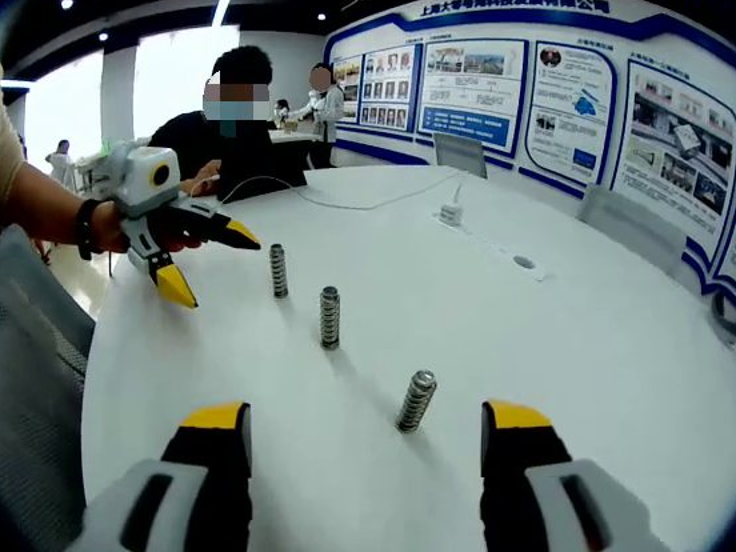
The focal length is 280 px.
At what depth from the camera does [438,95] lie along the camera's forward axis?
90.11 inches

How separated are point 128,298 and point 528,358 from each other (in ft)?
1.489

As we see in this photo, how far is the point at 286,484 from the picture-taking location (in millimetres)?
132

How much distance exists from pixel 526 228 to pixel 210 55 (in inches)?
174.83

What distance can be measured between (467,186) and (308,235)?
0.647 meters

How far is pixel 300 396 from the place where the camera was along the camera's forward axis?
19.2cm

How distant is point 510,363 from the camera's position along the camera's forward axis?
231mm

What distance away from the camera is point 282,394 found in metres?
0.191

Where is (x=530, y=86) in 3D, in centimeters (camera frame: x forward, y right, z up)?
(151.2, 123.8, 144.1)

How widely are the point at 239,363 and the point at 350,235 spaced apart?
10.91 inches

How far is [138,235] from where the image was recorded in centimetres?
21.0

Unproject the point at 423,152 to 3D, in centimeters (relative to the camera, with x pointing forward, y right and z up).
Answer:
(269.7, 57.8, 128.4)

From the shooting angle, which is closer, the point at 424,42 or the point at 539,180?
the point at 539,180

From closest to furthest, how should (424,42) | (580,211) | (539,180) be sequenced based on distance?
(580,211) → (539,180) → (424,42)

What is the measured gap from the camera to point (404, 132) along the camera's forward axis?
2825mm

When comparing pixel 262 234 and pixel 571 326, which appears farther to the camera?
pixel 262 234

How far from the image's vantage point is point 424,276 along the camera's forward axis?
350 millimetres

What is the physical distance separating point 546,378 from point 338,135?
438.2 cm

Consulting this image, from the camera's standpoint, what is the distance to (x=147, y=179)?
0.672 feet

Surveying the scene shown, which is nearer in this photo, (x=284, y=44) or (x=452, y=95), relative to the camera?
(x=452, y=95)

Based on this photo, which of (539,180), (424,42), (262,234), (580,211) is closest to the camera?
(262,234)

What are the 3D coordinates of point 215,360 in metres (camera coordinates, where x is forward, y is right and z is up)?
(0.206, -0.129, -0.072)

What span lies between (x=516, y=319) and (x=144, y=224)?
0.420m
